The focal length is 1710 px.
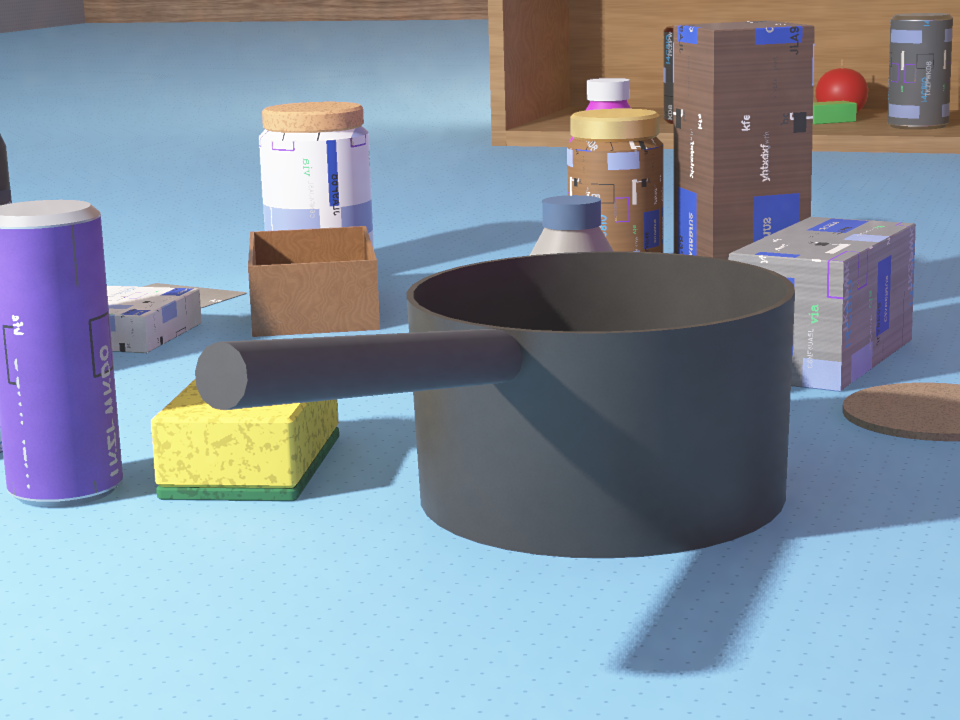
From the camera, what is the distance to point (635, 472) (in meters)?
0.688

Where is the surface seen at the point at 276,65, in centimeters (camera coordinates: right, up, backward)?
(-38.2, 55.3, -321.7)

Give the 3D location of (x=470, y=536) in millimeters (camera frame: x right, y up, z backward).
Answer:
(-4, -74, -722)

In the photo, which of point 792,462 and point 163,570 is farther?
point 792,462

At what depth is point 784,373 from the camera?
726 mm

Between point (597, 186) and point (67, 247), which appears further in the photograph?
point (597, 186)

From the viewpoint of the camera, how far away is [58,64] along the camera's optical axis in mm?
3400

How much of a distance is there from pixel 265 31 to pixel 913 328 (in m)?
3.400

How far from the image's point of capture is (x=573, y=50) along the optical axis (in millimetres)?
2185

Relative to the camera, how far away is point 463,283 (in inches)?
31.86

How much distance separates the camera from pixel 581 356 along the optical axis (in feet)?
2.215

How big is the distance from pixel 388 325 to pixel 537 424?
0.436m

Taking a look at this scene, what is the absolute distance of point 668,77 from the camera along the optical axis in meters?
1.973

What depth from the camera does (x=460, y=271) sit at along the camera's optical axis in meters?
0.807

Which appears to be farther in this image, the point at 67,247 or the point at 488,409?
the point at 67,247

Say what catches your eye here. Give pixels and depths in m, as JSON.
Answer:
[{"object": "can", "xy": [56, 356], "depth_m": 0.759}, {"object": "box", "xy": [842, 293], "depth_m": 0.914}]

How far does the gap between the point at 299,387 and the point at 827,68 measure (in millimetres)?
1634

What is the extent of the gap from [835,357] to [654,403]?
27.3 cm
